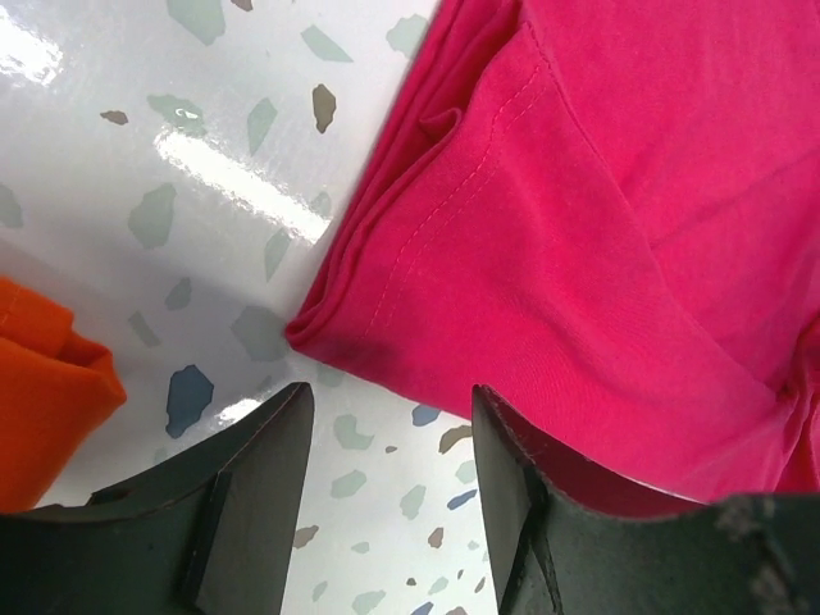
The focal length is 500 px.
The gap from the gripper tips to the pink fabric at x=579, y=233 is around 10 centimetres.
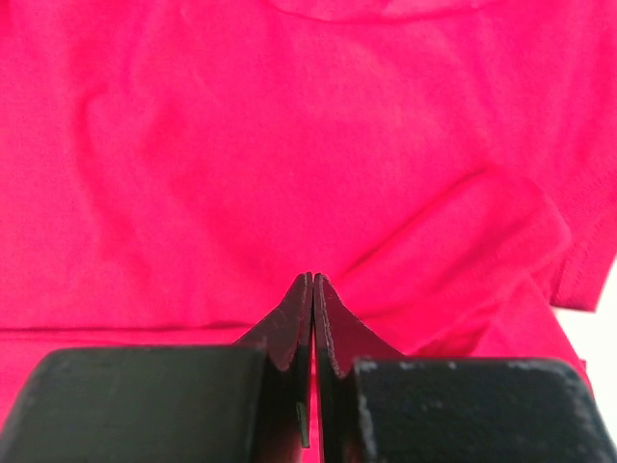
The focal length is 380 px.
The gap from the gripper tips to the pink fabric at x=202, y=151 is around 9 centimetres.
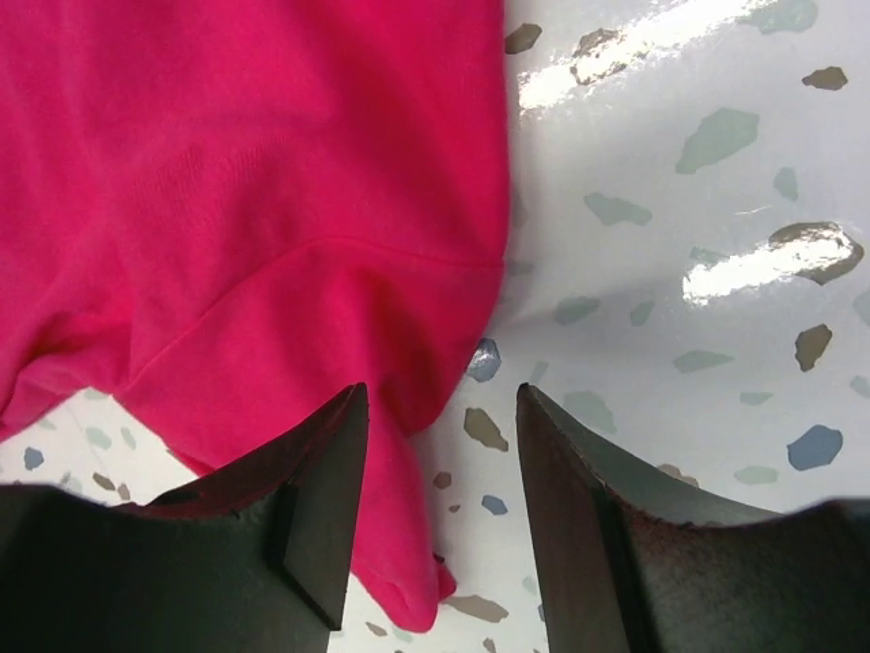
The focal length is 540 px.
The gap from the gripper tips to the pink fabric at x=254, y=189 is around 8 centimetres.
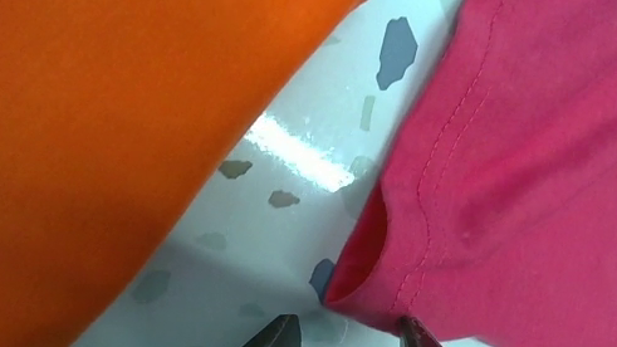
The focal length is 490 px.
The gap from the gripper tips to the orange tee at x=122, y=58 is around 9 centimetres.
